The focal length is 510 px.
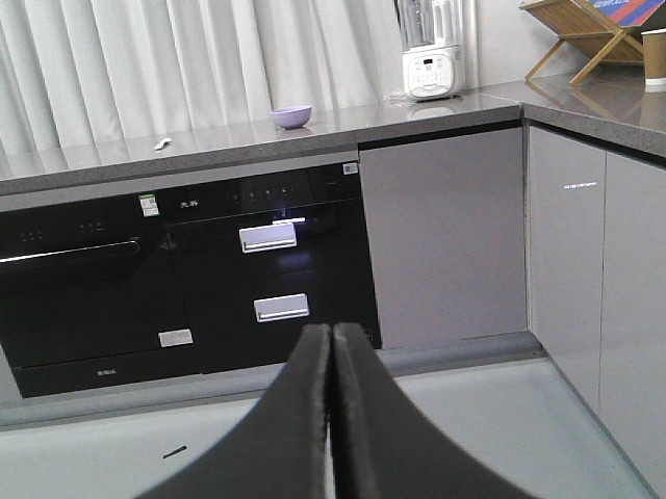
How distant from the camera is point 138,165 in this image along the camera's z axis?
144.2 cm

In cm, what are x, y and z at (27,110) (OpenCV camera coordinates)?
(-119.4, -48.3, 203.6)

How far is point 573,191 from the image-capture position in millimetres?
1188

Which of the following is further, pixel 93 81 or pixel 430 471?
pixel 93 81

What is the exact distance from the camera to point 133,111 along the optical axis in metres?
2.02

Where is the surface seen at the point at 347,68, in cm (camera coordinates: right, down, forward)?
(5.8, -63.7, 198.4)

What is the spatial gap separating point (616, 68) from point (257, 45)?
1.28 meters

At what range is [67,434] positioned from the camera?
5.491 ft

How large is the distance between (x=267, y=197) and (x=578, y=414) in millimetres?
1042

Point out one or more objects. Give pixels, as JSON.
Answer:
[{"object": "table", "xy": [207, 132]}]

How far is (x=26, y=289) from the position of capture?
155.9cm

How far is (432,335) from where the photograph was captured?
5.440 ft

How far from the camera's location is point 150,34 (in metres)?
1.91

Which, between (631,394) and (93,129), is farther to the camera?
(93,129)

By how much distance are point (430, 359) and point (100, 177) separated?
3.779 feet

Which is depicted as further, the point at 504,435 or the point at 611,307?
the point at 504,435

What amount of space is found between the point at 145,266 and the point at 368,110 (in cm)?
90.0

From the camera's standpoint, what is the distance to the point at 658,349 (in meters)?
0.94
